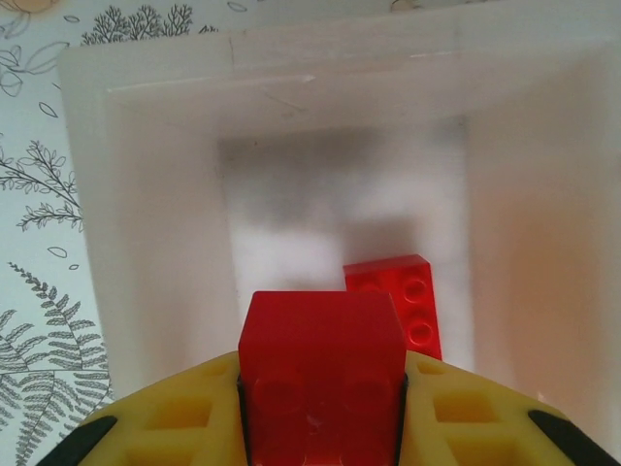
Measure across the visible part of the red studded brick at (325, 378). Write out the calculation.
Physical size: about 3.2 cm
Opposite edges: (241, 378), (403, 378)
Apparent size = 403 - 241 = 162 px
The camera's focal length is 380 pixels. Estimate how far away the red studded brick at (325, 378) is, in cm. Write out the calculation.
Depth = focal length * physical size / apparent size = 380 * 3.2 / 162 = 7.5 cm
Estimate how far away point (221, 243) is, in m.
0.154
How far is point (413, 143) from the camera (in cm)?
15.2
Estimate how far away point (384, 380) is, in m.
0.072
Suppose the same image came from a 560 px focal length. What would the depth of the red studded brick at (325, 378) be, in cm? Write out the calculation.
Depth = focal length * physical size / apparent size = 560 * 3.2 / 162 = 11.1 cm
